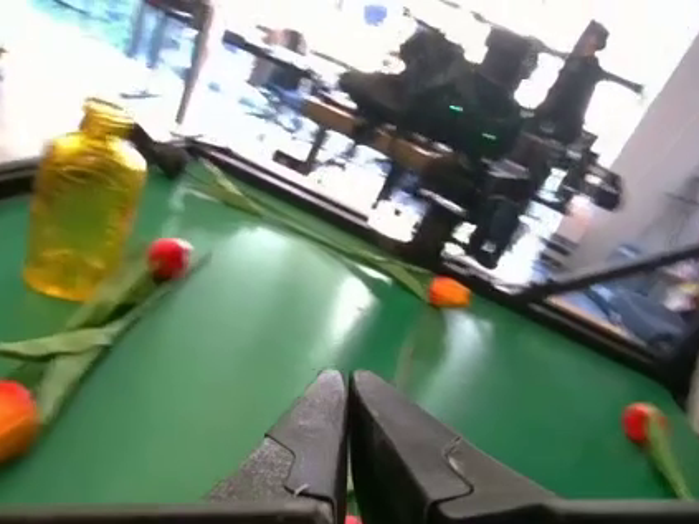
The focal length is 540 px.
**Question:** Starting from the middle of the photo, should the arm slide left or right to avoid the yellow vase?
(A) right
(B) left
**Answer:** (A) right

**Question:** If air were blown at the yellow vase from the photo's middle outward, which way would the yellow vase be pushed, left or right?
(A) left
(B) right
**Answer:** (A) left

